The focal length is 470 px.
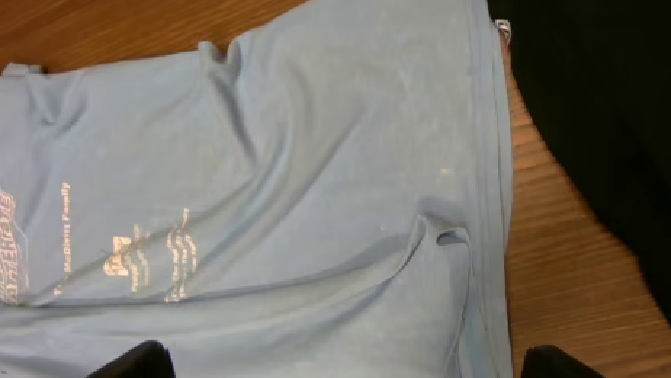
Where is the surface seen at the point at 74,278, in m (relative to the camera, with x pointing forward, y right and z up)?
(0.416, -0.229, -0.079)

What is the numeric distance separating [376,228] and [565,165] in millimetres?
131

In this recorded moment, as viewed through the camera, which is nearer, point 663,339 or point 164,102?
point 663,339

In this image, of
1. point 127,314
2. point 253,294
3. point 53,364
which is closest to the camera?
point 253,294

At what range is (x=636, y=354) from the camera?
0.287 metres

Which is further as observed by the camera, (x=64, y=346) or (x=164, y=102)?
(x=64, y=346)

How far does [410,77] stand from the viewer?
0.327 m

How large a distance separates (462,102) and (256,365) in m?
0.250

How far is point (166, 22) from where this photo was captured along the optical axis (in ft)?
1.262

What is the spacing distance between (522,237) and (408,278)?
81 mm

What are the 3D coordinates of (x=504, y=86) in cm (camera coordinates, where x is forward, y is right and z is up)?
(30.9, 11.2, 6.8)

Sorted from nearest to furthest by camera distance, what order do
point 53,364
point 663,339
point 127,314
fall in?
point 663,339 → point 127,314 → point 53,364

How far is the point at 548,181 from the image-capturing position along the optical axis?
0.302 meters

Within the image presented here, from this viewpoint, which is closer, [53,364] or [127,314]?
[127,314]

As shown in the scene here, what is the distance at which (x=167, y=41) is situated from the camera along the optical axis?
0.385m

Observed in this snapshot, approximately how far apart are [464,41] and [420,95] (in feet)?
0.149

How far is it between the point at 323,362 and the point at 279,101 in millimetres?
198

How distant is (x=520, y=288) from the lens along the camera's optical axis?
30.8 cm

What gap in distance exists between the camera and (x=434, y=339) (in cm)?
32.5

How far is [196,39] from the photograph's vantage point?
1.237 feet

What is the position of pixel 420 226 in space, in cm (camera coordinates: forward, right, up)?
(32.7, 5.9, -2.6)

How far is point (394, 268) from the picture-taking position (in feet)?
1.091

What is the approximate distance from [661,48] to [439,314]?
0.215 metres
